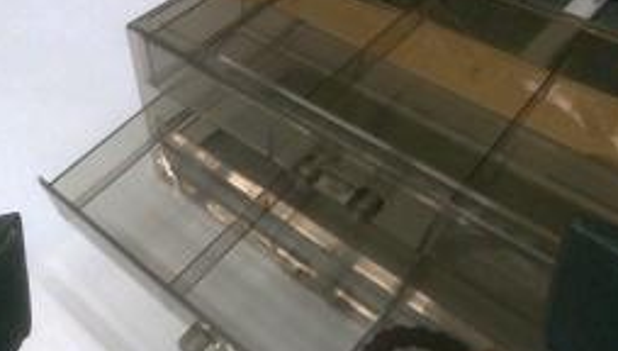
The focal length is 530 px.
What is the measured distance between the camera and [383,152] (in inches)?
7.50

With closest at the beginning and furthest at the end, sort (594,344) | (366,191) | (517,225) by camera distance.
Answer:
(594,344)
(517,225)
(366,191)

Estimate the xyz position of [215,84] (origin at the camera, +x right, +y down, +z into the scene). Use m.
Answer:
(-0.039, -0.038, 0.218)

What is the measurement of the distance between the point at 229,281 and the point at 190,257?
2.6 cm

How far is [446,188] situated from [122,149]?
0.153 m

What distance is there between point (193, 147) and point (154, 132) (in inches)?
0.97

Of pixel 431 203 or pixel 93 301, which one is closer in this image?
pixel 431 203

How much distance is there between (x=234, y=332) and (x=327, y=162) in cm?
10.1

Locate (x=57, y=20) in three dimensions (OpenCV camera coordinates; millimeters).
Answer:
(-198, -122, 398)

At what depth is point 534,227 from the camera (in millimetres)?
175

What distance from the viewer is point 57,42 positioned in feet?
1.249

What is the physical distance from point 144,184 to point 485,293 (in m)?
0.193

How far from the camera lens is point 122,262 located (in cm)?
21.2

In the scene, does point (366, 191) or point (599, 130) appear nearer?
point (366, 191)

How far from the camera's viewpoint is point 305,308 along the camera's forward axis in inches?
10.23

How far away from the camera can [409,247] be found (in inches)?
8.11

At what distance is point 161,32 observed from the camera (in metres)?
0.230

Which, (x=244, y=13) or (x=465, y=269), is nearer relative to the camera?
(x=465, y=269)

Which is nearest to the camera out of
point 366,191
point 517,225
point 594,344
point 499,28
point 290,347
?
point 594,344

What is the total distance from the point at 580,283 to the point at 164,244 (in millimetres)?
223

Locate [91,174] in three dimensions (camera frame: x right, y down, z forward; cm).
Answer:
(-10.2, -0.1, 23.7)

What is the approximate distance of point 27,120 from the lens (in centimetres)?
32.7

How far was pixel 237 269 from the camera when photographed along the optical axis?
27.0cm
